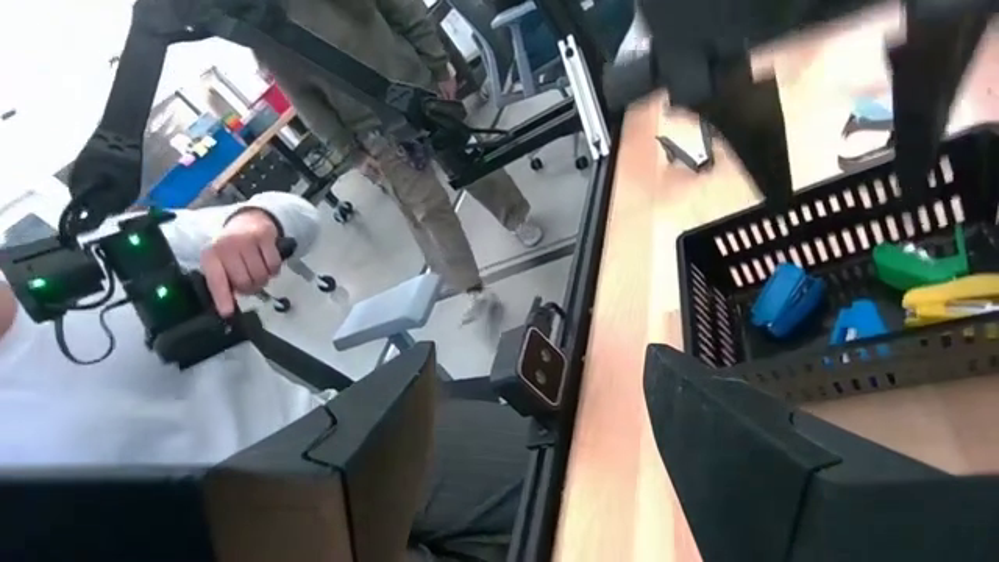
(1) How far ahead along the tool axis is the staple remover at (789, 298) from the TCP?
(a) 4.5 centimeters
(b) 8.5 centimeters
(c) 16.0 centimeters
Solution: c
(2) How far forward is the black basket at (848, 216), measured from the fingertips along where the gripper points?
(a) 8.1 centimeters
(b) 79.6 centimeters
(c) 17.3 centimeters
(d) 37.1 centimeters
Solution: c
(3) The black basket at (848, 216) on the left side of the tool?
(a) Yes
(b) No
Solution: b
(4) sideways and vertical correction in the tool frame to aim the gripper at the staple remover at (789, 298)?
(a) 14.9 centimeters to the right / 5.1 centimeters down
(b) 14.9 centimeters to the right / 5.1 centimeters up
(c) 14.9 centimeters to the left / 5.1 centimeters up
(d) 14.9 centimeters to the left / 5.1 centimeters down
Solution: a
